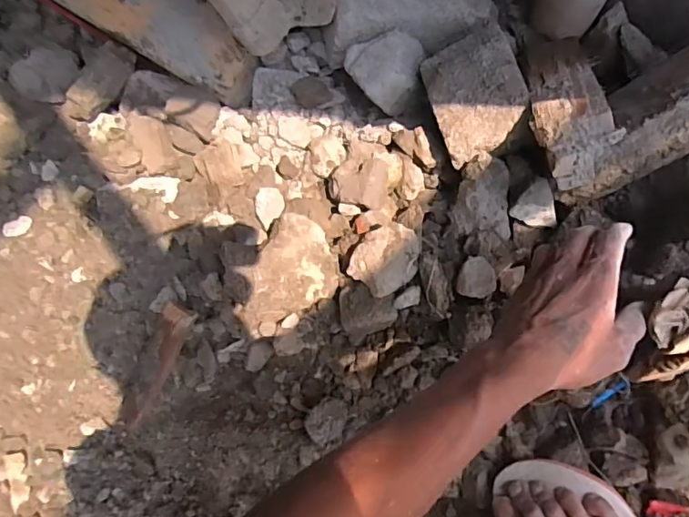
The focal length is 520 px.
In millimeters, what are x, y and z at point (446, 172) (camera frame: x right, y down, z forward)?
(125, -105, 629)

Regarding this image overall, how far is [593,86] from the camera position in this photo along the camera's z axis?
49.1cm

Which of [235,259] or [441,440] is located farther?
[235,259]

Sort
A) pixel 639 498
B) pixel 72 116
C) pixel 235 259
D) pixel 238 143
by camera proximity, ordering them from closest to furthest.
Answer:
pixel 639 498, pixel 235 259, pixel 238 143, pixel 72 116

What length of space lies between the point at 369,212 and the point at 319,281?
3.84 inches

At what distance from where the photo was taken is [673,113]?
429mm

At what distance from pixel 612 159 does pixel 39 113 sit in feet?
2.497

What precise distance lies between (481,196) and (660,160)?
16.9 centimetres

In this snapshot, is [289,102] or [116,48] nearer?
[289,102]

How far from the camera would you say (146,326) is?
0.657 meters

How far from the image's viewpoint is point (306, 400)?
61.4cm

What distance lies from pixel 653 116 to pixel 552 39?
22.4 centimetres

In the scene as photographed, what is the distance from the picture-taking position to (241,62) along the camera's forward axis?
703 mm

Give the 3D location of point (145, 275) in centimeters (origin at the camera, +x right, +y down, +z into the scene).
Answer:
(-23.9, 2.0, 65.2)

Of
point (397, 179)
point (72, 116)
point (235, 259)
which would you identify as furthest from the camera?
point (72, 116)

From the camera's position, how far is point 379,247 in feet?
1.752

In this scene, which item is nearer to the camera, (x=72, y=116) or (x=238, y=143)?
(x=238, y=143)

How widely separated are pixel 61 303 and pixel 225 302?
26.4 cm

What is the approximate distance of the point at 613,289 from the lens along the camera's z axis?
0.346 meters

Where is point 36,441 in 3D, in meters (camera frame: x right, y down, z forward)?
(-0.376, 0.226, 0.674)

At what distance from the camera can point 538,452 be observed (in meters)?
0.483

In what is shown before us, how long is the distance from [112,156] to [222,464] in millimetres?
411

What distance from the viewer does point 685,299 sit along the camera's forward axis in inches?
14.19
